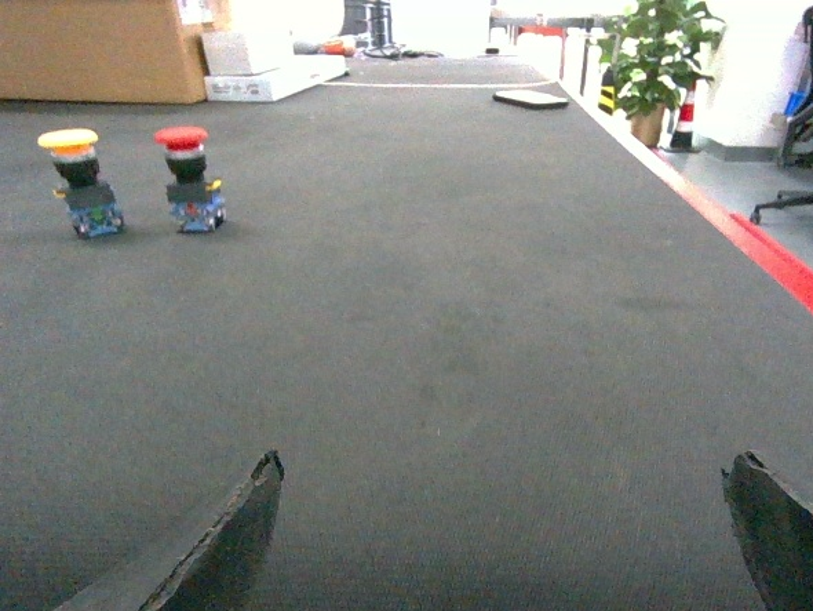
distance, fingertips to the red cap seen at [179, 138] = 0.432 meters
